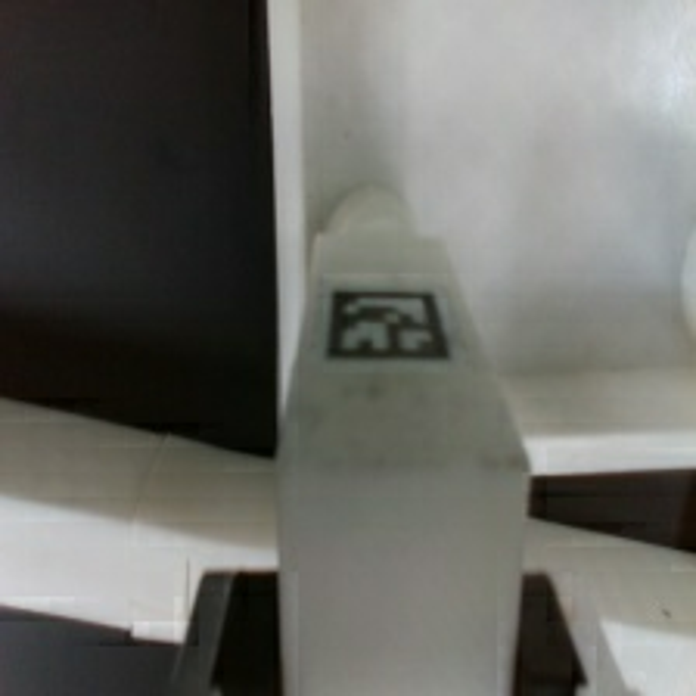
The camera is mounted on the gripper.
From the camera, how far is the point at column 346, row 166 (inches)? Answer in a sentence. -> That's 5.7 inches.
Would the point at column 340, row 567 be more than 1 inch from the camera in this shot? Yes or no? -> Yes
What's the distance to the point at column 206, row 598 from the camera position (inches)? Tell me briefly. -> 3.1 inches, roughly.
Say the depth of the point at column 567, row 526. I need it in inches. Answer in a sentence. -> It's roughly 6.8 inches from the lens.
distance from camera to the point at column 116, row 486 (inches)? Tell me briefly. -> Somewhere near 5.6 inches.
